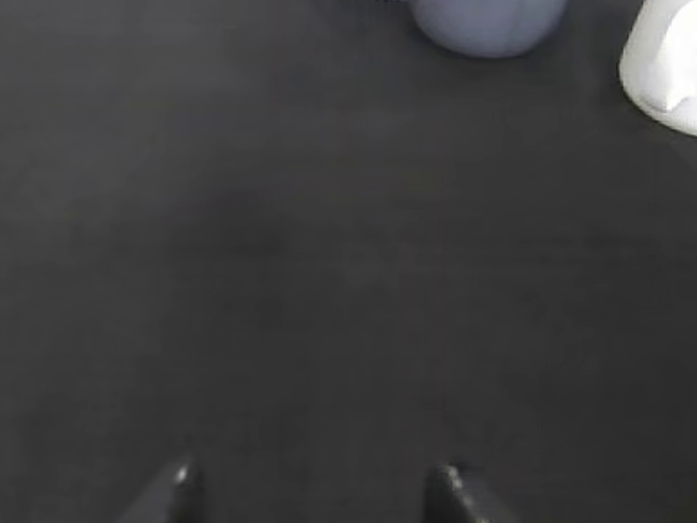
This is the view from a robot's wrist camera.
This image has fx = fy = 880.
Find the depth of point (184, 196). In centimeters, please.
~41.1 cm
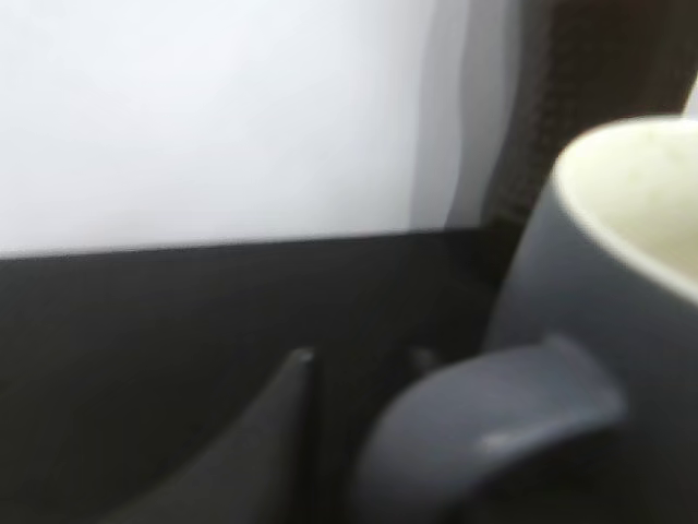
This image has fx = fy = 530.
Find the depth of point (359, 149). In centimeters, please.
~21.2 cm
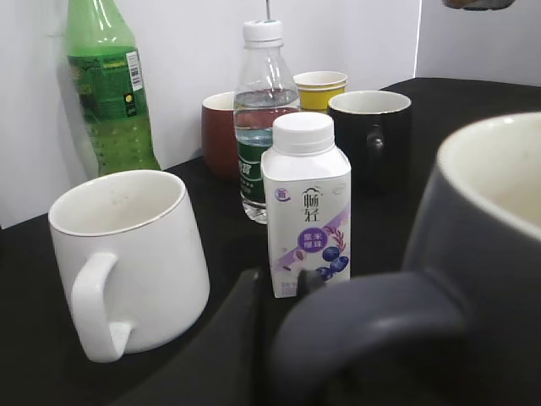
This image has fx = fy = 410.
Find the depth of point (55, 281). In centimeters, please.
~31.7 cm
